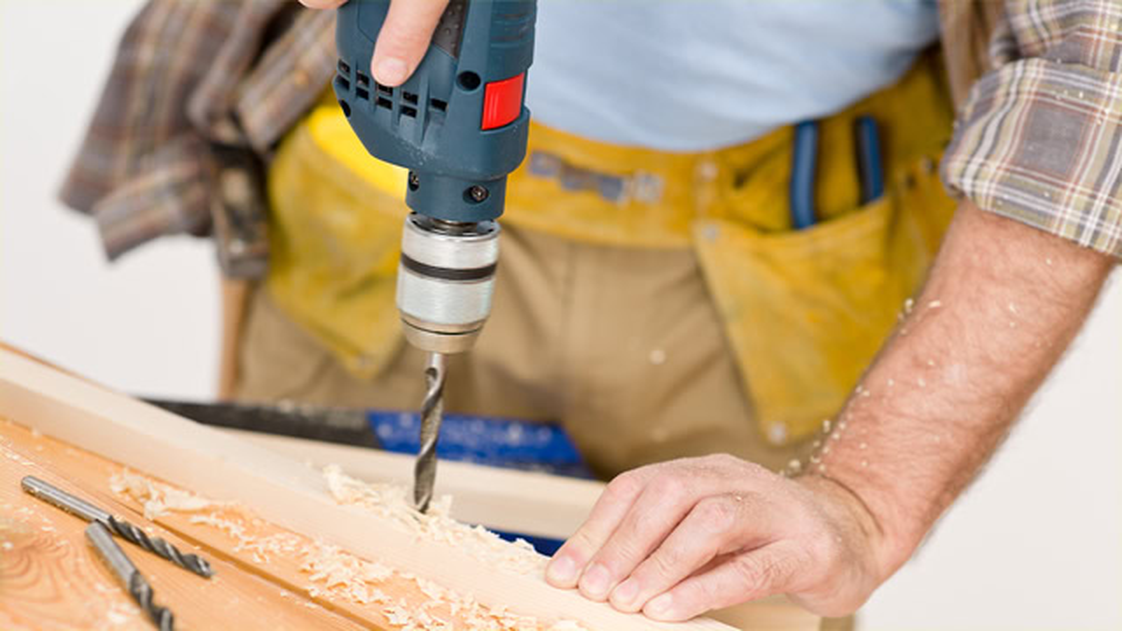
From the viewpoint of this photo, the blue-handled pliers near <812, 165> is 1.39 m away.
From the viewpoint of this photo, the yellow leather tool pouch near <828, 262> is 1.41 m away.
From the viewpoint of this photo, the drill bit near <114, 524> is 1.04 m away.
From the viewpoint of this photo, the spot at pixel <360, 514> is 1.11 m away.
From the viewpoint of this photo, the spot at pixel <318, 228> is 1.51 m away.
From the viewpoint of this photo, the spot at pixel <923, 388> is 1.19 m away.
